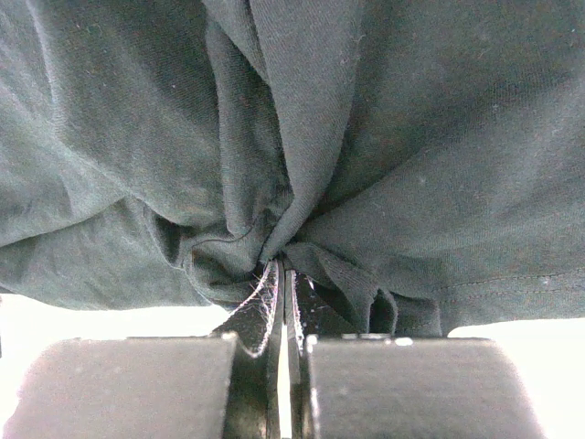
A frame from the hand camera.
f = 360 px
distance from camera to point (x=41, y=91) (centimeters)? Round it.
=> Point (x=41, y=91) sits 16 cm from the camera.
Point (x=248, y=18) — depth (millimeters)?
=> In this image, the depth of point (x=248, y=18) is roughly 104 mm.
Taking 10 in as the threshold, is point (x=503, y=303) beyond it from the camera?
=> No
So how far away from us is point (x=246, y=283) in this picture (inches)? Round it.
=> Seen from the camera, point (x=246, y=283) lies at a depth of 6 in.
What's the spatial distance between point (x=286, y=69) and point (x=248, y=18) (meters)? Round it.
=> Going straight from point (x=286, y=69) to point (x=248, y=18) covers 0.02 m.
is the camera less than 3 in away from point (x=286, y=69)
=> No
